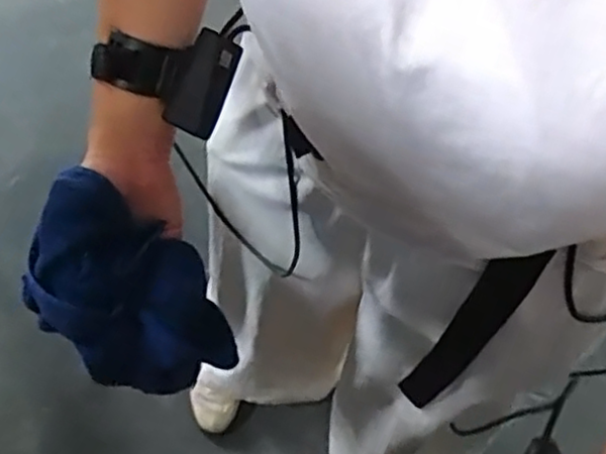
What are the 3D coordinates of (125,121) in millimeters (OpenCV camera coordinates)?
(-126, -75, 491)

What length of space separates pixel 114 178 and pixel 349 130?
0.217 m

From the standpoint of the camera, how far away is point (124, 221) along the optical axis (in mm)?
492

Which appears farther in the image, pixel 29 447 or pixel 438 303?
pixel 29 447

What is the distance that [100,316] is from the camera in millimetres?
481

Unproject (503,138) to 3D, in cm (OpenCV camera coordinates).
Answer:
(7.3, -3.2, 25.1)

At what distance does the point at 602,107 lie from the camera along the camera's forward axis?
0.220 metres

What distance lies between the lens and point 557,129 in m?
0.232

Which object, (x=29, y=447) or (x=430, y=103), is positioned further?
(x=29, y=447)

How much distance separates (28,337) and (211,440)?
455mm

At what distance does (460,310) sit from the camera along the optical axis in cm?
53.5

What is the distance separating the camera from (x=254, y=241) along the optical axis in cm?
76.7

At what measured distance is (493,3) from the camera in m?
0.232

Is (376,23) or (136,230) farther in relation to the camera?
(136,230)

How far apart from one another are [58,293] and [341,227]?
0.767 feet

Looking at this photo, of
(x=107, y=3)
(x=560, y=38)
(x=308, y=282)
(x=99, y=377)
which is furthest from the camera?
(x=308, y=282)

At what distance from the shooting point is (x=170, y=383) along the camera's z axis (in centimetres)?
53.5

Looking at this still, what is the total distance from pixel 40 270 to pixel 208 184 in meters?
0.325

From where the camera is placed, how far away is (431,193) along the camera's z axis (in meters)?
0.342

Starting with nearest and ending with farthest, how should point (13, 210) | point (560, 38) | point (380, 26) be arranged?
point (560, 38) → point (380, 26) → point (13, 210)

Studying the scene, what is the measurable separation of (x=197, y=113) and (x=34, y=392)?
3.584 ft

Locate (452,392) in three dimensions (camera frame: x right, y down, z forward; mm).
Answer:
(142, 157, 655)

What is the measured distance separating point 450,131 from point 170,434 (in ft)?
3.872
